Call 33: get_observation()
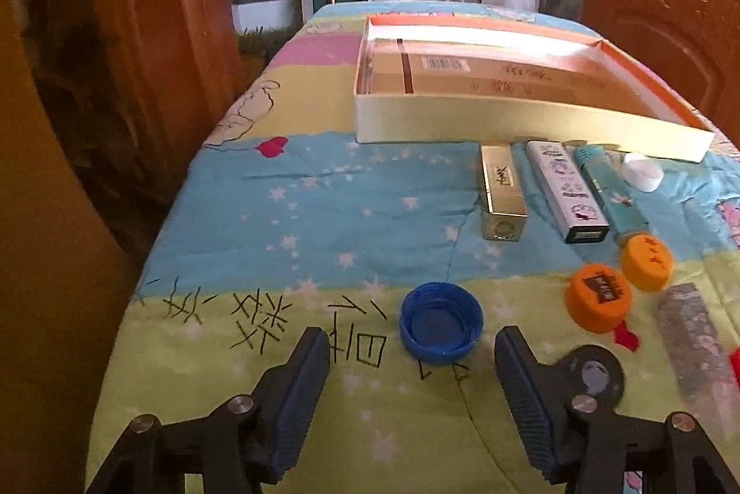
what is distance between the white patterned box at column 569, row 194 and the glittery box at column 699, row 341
approx. 0.105 metres
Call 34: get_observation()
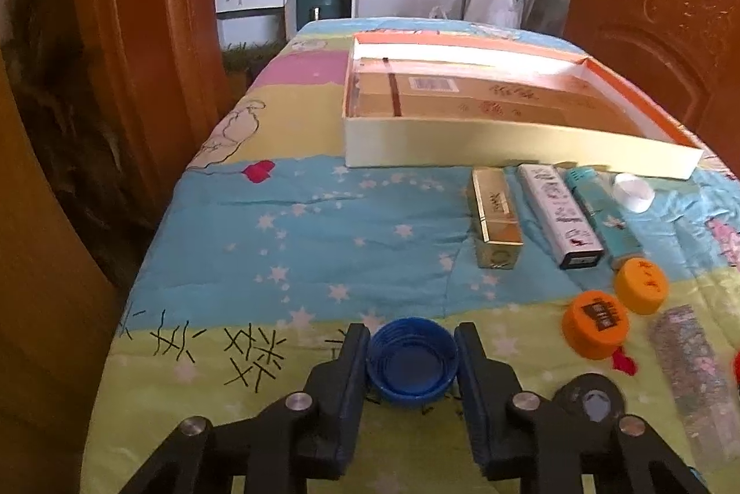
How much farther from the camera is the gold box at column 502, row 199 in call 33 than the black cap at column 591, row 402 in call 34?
0.057 metres
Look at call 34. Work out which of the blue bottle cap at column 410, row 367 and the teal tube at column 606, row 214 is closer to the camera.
the blue bottle cap
